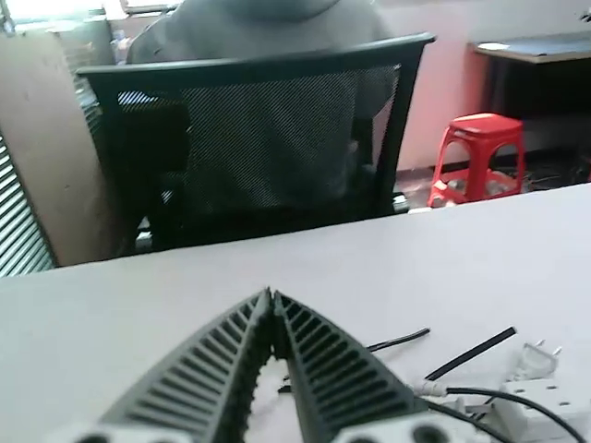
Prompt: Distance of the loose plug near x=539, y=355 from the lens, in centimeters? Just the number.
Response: 30.2

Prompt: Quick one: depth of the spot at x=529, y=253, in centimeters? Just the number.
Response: 42.1

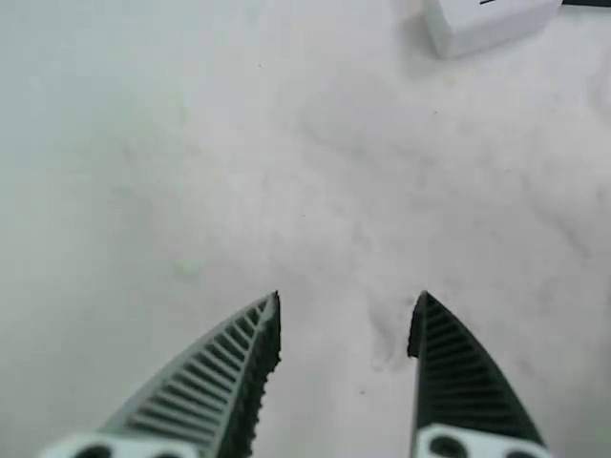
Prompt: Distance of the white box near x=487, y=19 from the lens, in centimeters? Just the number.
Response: 16.7

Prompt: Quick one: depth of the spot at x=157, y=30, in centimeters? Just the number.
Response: 21.9

